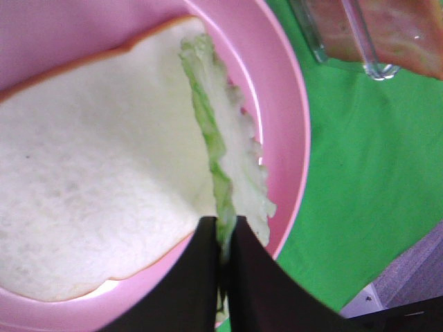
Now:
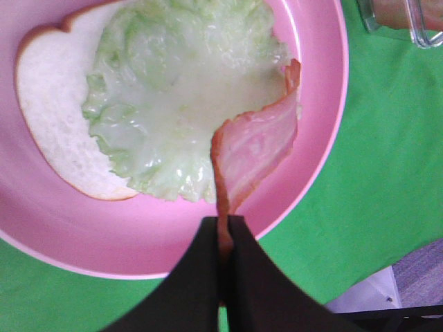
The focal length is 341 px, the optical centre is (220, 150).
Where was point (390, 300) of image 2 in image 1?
[369, 299]
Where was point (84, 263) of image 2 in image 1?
out of view
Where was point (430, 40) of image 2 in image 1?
[382, 71]
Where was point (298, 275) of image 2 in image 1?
hidden
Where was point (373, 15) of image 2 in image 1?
[321, 46]
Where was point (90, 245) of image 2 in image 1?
out of view
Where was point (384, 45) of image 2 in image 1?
[336, 74]
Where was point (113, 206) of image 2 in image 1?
[74, 301]
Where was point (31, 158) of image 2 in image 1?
out of view
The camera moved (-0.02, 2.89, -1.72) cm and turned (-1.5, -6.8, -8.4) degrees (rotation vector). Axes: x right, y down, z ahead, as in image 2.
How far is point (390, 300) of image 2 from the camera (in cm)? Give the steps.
Same point in image 1: (369, 299)
Lens distortion: small
Without the rotation = (369, 299) rotated by (1.5, 6.8, 8.4) degrees = (393, 321)
Shift in y = 321 - 300 = 21 px
Pixels from centre = 321 - 150 = 171 px
Depth = (focal length · move down - pixels from centre · move ahead) / shift = (341 · 2.89 - 171 · (-1.72)) / 21 = (985.49 - (-294.12)) / 21 = 1279.61 / 21 = 60.9 cm
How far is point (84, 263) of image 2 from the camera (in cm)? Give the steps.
Same point in image 1: out of view, so can't triangulate
Depth ≈ 18.4 cm
